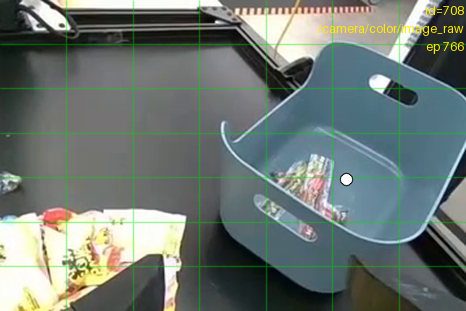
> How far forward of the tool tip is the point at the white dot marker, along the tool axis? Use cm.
Around 40.0cm.
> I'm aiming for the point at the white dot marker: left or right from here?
Right.
